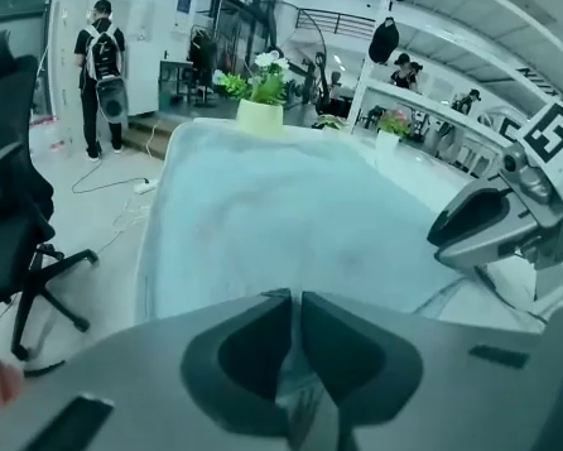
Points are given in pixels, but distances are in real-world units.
What is the Euclidean distance between the spot at (133, 212) and the spot at (136, 110)? -> 2.00m
From where this photo was taken, how far away is the spot at (133, 212)? -> 1.15m
Checking: how far is the spot at (201, 92) from my camera right now? -> 3.18m
What's the camera's distance to the spot at (150, 62)? -> 1.79m
